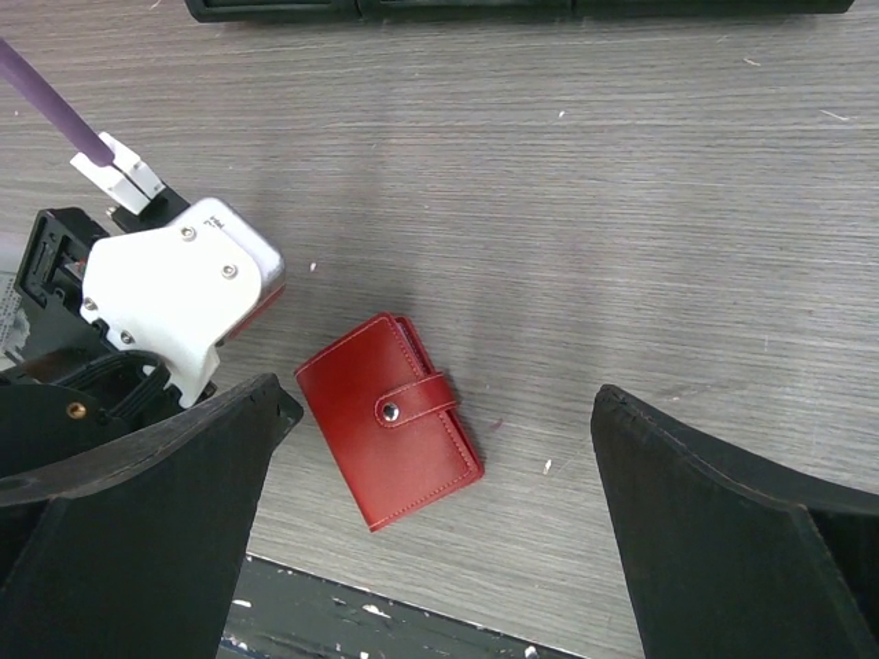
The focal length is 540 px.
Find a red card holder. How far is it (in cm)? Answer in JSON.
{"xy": [377, 394], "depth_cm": 29.9}
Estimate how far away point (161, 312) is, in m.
0.192
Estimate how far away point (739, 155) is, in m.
0.267
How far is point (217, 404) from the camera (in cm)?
12.1
